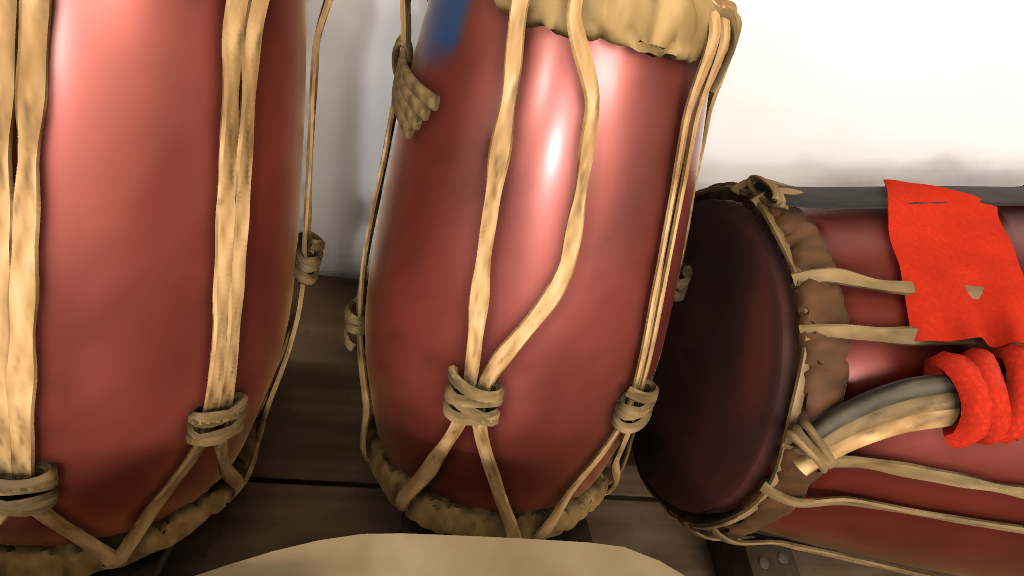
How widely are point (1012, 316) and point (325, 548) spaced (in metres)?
0.337

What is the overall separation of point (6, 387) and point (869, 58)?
1.816ft

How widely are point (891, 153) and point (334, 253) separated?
520 millimetres

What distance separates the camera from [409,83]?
10.70 inches

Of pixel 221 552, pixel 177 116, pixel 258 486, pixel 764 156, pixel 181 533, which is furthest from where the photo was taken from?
pixel 764 156

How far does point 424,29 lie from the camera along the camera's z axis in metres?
0.277

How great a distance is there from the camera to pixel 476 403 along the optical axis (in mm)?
273

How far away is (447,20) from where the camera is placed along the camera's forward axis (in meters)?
0.256

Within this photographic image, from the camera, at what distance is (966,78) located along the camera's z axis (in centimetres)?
43.0

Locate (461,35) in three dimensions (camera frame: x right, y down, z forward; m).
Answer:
(-0.023, -0.115, 0.250)

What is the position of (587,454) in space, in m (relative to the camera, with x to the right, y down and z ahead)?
(0.045, 0.099, 0.326)

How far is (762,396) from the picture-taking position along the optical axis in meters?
0.289

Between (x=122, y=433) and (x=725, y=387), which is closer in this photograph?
(x=122, y=433)

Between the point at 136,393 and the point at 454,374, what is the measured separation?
14.4 centimetres

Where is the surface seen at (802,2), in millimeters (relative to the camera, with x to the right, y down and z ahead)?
(203, -199, 382)

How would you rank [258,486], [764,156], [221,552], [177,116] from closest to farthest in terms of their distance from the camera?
1. [177,116]
2. [221,552]
3. [258,486]
4. [764,156]

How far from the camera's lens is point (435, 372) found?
0.960 feet

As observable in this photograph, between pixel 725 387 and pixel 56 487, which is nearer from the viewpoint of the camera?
pixel 56 487

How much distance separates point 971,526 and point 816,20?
338mm

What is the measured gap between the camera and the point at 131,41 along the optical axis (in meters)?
0.195

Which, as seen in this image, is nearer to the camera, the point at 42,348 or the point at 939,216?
the point at 42,348

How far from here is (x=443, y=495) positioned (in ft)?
1.113

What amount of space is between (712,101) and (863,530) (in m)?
0.264
